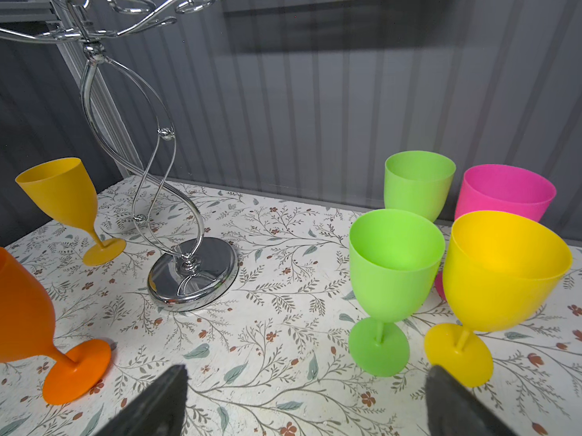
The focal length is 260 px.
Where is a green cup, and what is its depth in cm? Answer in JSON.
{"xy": [420, 172], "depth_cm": 37.3}
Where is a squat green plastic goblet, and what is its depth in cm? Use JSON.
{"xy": [396, 242], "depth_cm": 28.0}
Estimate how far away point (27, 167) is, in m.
0.602
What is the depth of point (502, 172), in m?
0.316
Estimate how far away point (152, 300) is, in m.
0.415
